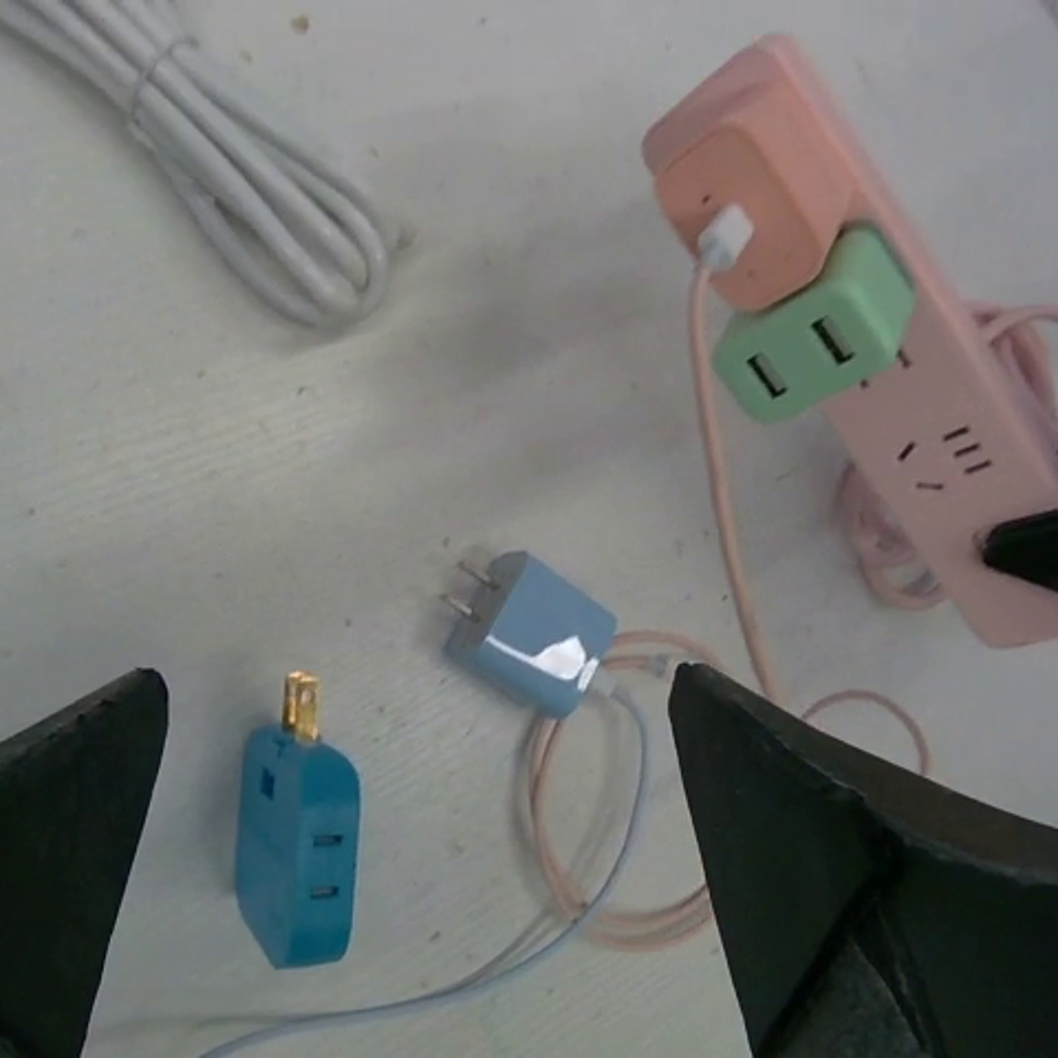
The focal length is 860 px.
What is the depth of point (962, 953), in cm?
6.5
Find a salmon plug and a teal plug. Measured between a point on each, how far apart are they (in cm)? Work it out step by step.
Salmon plug: pixel (752, 186), depth ~ 19.4 cm
Teal plug: pixel (303, 847), depth ~ 21.0 cm
Offset in the image plane ~ 18.8 cm
Depth offset = 21.0 - 19.4 = 1.6 cm
Distance = sqrt(offset in the image plane**2 + depth offset**2) = sqrt(18.8**2 + 1.6**2) = 18.9 cm
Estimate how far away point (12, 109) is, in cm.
24.9
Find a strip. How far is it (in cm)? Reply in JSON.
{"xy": [940, 452], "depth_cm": 25.0}
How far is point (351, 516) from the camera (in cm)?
28.6
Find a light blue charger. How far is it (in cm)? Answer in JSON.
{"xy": [536, 640], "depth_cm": 28.3}
